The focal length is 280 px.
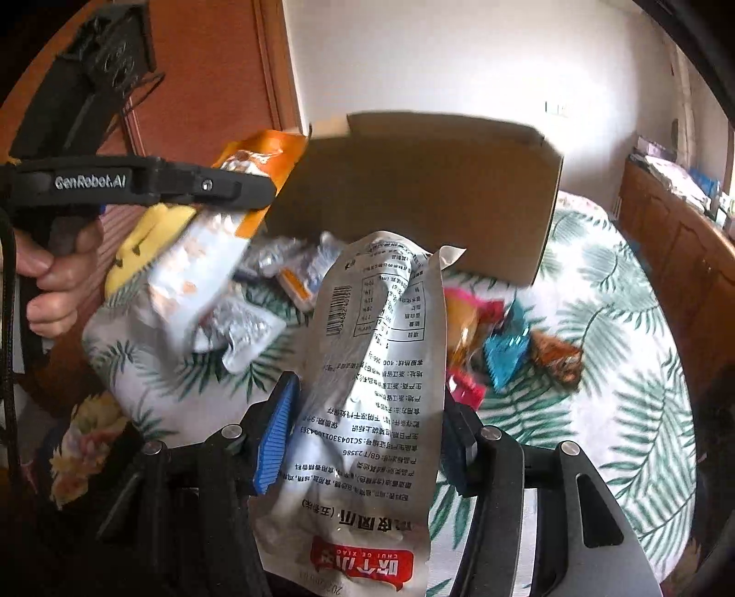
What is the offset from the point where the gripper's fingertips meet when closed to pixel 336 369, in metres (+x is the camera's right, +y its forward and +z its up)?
(-0.010, -0.029, 0.013)

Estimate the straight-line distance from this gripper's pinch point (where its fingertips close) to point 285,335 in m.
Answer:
0.107

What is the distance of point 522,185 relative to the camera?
0.170 meters

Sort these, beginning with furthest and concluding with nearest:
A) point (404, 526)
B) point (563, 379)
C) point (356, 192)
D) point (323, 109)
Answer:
1. point (323, 109)
2. point (356, 192)
3. point (563, 379)
4. point (404, 526)

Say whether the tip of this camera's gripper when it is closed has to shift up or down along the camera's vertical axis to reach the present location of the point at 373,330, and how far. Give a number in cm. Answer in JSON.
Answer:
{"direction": "up", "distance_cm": 2.7}

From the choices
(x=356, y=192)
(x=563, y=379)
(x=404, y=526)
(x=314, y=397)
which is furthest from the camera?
(x=356, y=192)

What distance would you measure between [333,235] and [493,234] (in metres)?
0.161

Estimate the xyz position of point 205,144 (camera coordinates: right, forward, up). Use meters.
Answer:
(-0.572, 0.805, 0.589)

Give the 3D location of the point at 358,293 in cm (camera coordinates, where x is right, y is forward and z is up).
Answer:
(-0.1, 11.9, 0.4)

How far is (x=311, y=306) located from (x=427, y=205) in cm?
13.0

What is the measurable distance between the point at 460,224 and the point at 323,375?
17.7 cm

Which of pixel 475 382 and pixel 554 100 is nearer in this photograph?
pixel 475 382

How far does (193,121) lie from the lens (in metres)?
0.716

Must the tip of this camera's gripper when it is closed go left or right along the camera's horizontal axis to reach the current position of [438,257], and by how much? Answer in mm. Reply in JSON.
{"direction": "right", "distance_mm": 32}

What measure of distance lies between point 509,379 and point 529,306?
8.0 centimetres

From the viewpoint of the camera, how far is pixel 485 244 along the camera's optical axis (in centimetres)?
22.0

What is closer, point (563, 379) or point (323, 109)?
point (563, 379)

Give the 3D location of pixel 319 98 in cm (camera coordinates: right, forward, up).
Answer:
(-33.2, 180.3, 164.7)

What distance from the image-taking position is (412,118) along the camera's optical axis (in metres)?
0.364

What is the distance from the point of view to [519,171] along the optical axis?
0.164 metres

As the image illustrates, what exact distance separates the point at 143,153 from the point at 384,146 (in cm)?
87.6

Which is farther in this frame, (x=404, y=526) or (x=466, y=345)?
(x=466, y=345)

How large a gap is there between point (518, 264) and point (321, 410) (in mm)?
207

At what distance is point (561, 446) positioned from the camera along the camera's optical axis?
0.060 meters

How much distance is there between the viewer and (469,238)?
8.80 inches

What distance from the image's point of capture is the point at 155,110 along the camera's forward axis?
559 millimetres

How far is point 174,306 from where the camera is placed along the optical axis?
0.108 meters
